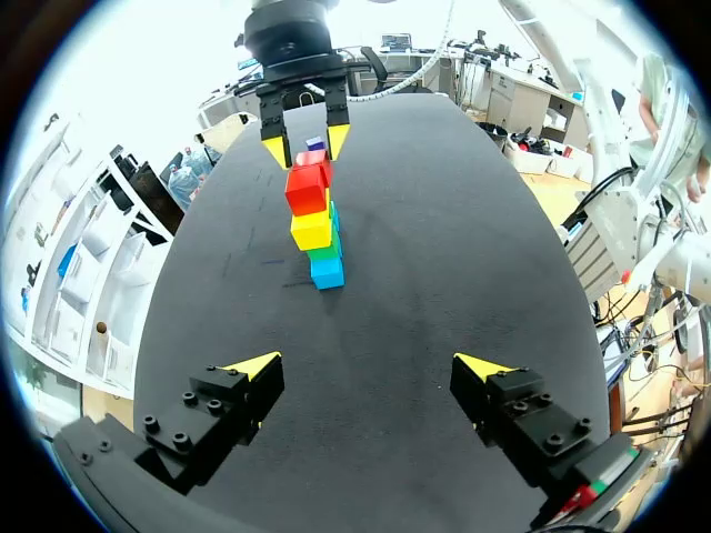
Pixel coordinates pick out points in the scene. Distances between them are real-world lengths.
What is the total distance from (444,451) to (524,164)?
6.683 feet

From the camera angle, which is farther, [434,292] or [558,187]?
[558,187]

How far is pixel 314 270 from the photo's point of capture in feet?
0.790

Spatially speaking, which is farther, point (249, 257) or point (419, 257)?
point (249, 257)

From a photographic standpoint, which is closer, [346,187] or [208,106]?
[346,187]

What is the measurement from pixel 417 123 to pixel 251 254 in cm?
45.7

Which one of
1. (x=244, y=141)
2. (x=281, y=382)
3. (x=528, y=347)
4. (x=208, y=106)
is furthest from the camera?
(x=208, y=106)

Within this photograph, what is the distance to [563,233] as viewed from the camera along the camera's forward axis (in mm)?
814

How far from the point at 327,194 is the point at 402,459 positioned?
0.265m

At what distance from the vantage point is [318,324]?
242 mm

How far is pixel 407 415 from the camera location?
185 millimetres

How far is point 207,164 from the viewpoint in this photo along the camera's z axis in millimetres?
1544

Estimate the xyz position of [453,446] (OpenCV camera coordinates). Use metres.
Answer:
(0.082, 0.163, 0.161)

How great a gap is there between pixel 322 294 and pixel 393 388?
127 millimetres

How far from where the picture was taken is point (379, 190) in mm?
341

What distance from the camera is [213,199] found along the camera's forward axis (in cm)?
39.9

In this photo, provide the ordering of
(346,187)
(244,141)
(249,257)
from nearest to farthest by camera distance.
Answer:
(249,257)
(346,187)
(244,141)

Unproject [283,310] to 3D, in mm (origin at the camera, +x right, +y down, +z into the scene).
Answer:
(-94, 44, 255)

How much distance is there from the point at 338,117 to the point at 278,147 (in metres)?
0.064

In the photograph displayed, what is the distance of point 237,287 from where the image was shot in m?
0.278

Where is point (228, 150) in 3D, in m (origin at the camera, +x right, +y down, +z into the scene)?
(-0.403, -0.355, 0.532)

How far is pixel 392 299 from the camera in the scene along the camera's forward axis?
248 mm

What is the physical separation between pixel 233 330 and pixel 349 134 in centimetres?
44.7
